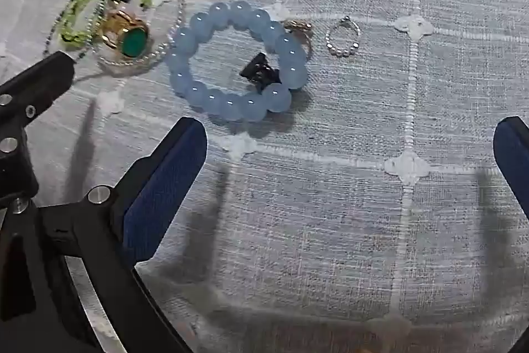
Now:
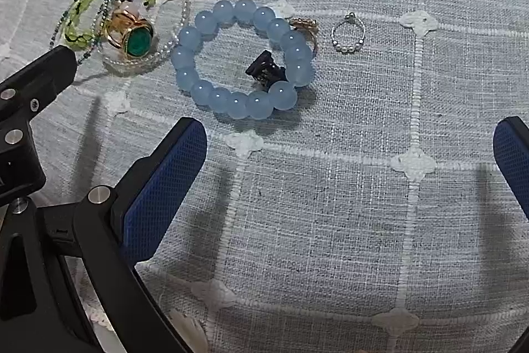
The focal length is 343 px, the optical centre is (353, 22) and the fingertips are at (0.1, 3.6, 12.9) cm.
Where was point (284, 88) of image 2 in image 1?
[278, 90]
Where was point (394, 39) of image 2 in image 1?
[389, 42]
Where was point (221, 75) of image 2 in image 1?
[216, 77]
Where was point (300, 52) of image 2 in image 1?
[294, 55]
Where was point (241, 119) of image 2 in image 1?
[235, 121]
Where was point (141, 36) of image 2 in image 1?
[137, 37]
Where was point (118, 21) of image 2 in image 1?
[113, 22]
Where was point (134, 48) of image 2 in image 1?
[129, 49]
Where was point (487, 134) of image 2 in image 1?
[482, 138]
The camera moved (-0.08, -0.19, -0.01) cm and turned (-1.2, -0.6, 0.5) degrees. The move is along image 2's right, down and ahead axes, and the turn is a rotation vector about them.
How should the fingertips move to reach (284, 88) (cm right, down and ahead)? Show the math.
In image 1: (278, 90)
Lens distortion: small
Without the rotation = (278, 90) rotated by (1.2, 0.6, -0.5) degrees = (283, 83)
Shift in y = 83 - 88 = -5 px, too small to triangulate
Depth by eye ≈ 14.0 cm
Right of the camera = (x - centre x) * depth / focal length = (284 - 353) * 14.0 / 343 = -2.8 cm
Down from the camera = (y - centre y) * depth / focal length = (88 - 22) * 14.0 / 343 = 2.7 cm
From the fingertips = (right, down, depth) - fingertips = (-2.8, 2.7, 14.0) - (0.1, 3.6, 12.9) = (-2.9, -0.9, 1.1) cm
Between the fingers? maybe
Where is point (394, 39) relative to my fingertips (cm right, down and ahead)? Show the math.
In image 1: (389, 42)
Lens distortion: small
Without the rotation = (389, 42) rotated by (1.2, 0.6, -0.5) degrees = (393, 34)
Shift in y = 34 - 39 = -5 px, too small to triangulate
Depth by eye ≈ 17.0 cm
Right of the camera = (x - centre x) * depth / focal length = (394 - 353) * 17.0 / 343 = 2.0 cm
Down from the camera = (y - centre y) * depth / focal length = (39 - 22) * 17.0 / 343 = 0.8 cm
From the fingertips = (right, down, depth) - fingertips = (2.0, 0.8, 17.0) - (0.1, 3.6, 12.9) = (1.9, -2.8, 4.1) cm
Between the fingers? no
